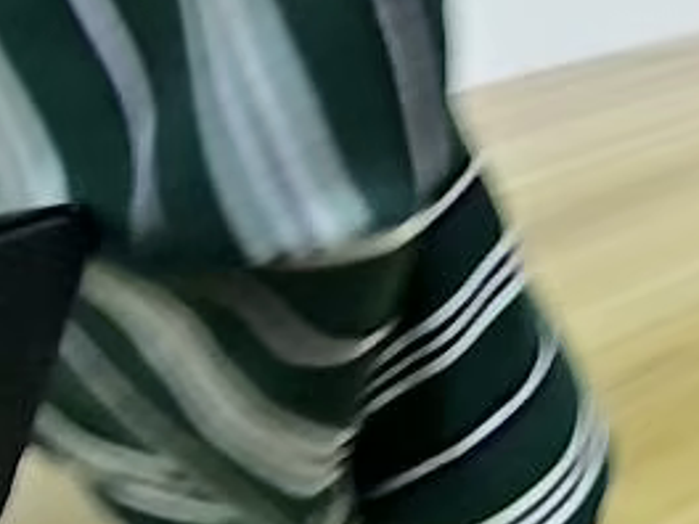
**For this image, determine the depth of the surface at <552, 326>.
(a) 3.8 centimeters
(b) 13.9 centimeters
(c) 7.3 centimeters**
(b)

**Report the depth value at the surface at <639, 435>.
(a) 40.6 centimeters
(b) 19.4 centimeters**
(b)

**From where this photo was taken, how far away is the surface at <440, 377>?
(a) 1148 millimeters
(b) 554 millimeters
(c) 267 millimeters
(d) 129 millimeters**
(d)

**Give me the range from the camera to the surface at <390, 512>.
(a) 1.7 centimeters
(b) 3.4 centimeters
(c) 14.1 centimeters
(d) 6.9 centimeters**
(c)

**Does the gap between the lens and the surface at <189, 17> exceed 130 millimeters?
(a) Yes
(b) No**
(b)

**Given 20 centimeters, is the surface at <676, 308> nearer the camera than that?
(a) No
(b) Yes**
(a)

